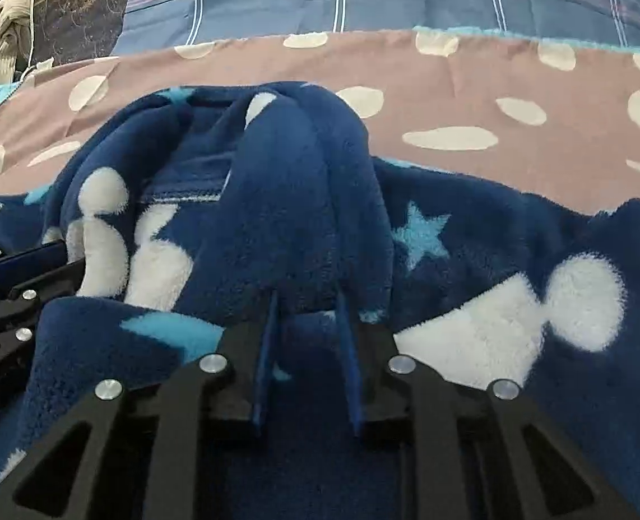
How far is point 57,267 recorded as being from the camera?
0.463 feet

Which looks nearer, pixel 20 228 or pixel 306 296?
pixel 306 296

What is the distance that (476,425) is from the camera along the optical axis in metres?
0.068

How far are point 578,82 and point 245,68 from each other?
0.473 metres

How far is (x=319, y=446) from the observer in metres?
0.075

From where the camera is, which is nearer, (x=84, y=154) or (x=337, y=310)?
(x=337, y=310)

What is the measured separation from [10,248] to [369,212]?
0.683 feet

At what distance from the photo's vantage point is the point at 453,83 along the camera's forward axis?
360 millimetres

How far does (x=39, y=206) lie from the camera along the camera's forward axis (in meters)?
0.167

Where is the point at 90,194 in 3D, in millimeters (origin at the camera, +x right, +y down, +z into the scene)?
(-114, -29, 141)

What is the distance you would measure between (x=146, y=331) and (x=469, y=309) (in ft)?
0.340

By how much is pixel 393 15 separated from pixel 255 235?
0.579 meters

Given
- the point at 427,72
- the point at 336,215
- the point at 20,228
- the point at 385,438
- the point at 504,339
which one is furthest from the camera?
the point at 427,72

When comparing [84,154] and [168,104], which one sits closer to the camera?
[84,154]

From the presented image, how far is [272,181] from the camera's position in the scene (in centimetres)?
12.7

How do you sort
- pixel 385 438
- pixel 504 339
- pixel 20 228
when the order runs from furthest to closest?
pixel 20 228, pixel 504 339, pixel 385 438

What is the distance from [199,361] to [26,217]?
0.185m

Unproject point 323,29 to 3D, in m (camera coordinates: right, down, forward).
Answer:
(0.010, -0.414, 0.523)

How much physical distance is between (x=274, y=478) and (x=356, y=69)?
434 mm

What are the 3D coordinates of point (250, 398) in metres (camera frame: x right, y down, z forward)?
(-0.015, 0.031, 0.071)

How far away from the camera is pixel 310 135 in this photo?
0.455ft

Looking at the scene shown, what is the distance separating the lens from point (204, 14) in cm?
55.7

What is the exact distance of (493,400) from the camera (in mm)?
68
